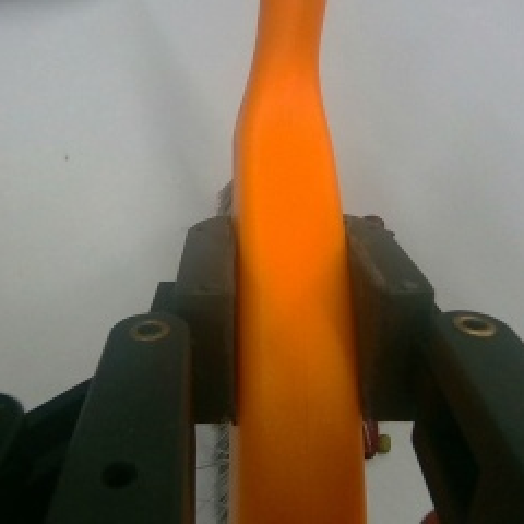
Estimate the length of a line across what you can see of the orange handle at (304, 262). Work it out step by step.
Real span ≈ 2.0 cm
Edges: (239, 262), (346, 262)
Span in pixels = 346 - 239 = 107 px
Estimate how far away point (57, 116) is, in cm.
20.7
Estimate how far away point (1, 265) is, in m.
0.177
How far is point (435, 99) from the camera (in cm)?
21.6
